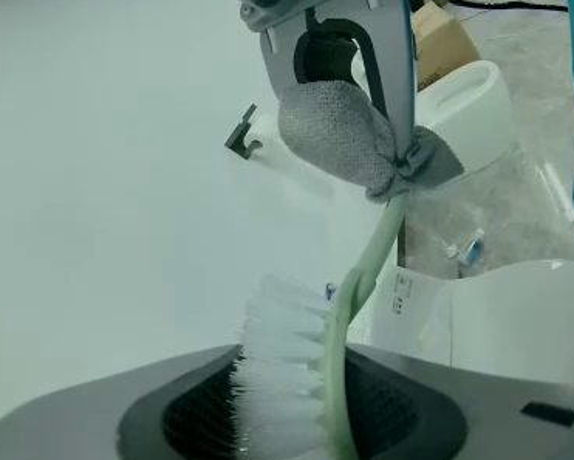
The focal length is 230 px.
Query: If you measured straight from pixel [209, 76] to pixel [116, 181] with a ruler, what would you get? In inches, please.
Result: About 23.8 inches.
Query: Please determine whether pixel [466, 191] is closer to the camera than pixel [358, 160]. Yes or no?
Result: No.
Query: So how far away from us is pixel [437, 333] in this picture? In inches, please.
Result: About 22.6 inches.
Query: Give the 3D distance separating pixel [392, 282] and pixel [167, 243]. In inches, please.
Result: About 24.2 inches.
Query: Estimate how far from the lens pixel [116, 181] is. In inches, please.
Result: About 21.6 inches.
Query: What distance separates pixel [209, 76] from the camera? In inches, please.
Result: About 33.2 inches.
